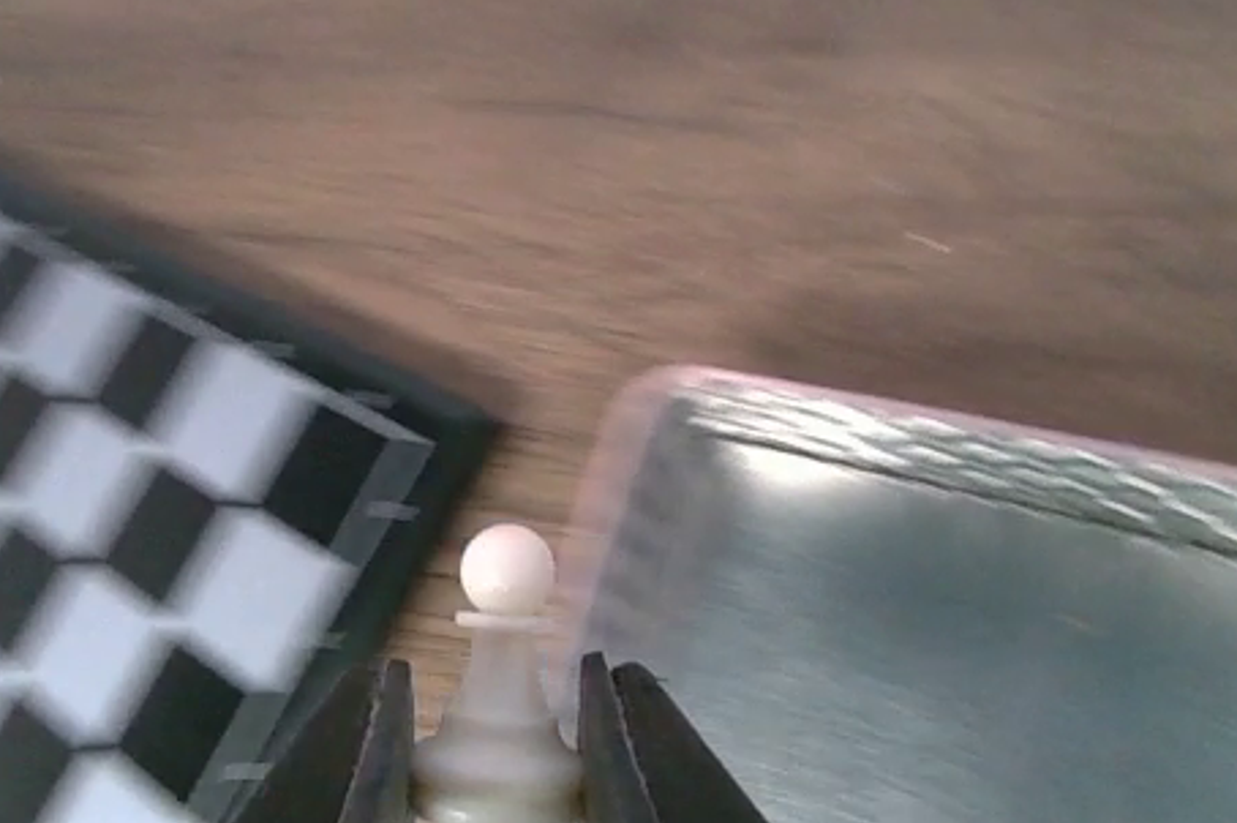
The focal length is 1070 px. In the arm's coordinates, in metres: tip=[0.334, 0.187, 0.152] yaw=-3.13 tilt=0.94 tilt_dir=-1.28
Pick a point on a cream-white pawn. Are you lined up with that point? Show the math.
Cream-white pawn: at (497, 767)
Going straight down, the gripper lands at: (494, 726)
Gap right in the picture ≈ 0.003 m
Gap up in the picture ≈ -0.004 m
Picture right, in the arm's axes = (cos(yaw), sin(yaw)) = (cos(-3.13), sin(-3.13)) = (-1.000, -0.012)
Picture up, in the arm's axes = (-sin(yaw), cos(yaw)) = (0.012, -1.000)
Move = gap right × picture right + gap up × picture up = 0.003 × (-1.000, -0.012) + (-0.004) × (0.012, -1.000) = (-0.003, 0.004) m
Target = tip + move = (0.334, 0.187) + (-0.003, 0.004) = (0.331, 0.191) m
Length of the move = √((-0.003)² + 0.004²) = 0.005 m
Lined up (within 0.02 m)? 0.005 < 0.02, so yes
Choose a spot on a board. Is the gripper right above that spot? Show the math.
Board: at (6, 508)
Going straight down, the gripper lands at: (494, 726)
Gap right in the picture ≈ -0.175 m
Gap up in the picture ≈ 0.071 m
Picture right, in the arm's axes = (cos(yaw), sin(yaw)) = (cos(-3.13), sin(-3.13)) = (-1.000, -0.012)
Picture up, in the arm's axes = (-sin(yaw), cos(yaw)) = (0.012, -1.000)
Move = gap right × picture right + gap up × picture up = -0.175 × (-1.000, -0.012) + 0.071 × (0.012, -1.000) = (0.176, -0.069) m
Target = tip + move = (0.334, 0.187) + (0.176, -0.069) = (0.510, 0.118) m
Length of the move = √(0.176² + (-0.069)²) = 0.189 m
Lined up (within 0.02 m)? 0.189 ≥ 0.02, so no
